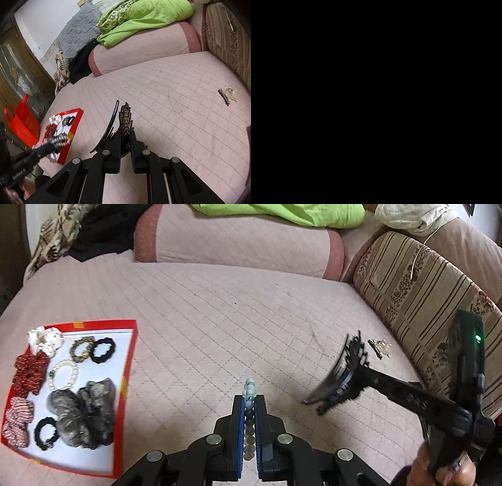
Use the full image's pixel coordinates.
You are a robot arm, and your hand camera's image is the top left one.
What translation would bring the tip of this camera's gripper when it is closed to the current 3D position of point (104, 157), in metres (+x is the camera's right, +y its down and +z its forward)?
(-0.017, 0.003, -0.059)

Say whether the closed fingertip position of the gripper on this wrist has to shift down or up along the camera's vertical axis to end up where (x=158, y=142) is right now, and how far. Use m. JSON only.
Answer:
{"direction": "down", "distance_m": 0.043}

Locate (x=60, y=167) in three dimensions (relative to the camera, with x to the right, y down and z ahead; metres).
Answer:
(-0.244, 0.224, 0.258)

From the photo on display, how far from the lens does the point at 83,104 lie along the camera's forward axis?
1.560ft

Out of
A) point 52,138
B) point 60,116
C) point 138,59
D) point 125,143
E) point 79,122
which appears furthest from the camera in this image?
point 138,59

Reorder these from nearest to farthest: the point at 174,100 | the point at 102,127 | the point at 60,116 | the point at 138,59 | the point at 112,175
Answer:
the point at 112,175, the point at 174,100, the point at 102,127, the point at 60,116, the point at 138,59

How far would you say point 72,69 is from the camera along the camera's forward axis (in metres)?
0.76

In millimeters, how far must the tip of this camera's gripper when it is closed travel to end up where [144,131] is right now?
128

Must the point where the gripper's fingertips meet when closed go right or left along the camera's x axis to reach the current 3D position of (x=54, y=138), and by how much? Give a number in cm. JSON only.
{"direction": "left", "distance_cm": 13.4}

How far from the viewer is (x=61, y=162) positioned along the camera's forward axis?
250 millimetres

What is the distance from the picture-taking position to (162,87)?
31.3cm

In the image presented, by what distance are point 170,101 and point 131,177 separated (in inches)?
9.11

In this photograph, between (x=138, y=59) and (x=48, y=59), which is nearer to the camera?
(x=138, y=59)

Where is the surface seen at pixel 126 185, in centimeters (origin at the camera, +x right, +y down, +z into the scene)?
(0.5, 17.2, 16.5)

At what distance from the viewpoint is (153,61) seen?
1.554ft

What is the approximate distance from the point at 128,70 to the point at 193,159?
0.50 metres

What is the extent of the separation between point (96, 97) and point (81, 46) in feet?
1.87

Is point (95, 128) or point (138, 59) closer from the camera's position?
point (95, 128)

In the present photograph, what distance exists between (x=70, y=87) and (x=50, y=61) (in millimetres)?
777

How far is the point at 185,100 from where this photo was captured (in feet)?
0.79

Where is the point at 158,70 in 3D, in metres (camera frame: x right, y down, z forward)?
(0.155, -0.171, 0.390)

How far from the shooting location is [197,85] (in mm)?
249

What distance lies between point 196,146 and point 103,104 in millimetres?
357

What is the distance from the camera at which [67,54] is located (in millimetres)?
688

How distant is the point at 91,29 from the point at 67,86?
59.3 cm

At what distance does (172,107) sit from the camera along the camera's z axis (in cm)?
24.9

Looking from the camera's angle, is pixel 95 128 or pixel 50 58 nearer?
pixel 95 128
